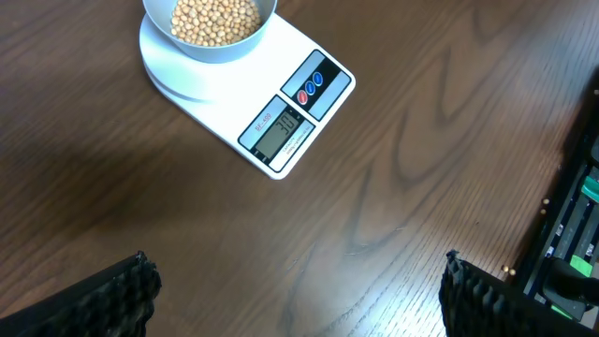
Aligning with the bowl at (x=221, y=54). Lateral correction? Vertical correction, in metres?
left by 0.073, then up by 0.044
How far are the pincers' tips from the scale at (x=265, y=98), in metres?
0.254
How far should the end effector advance along its axis to be level with the bowl at (x=221, y=54), in metres?
0.224
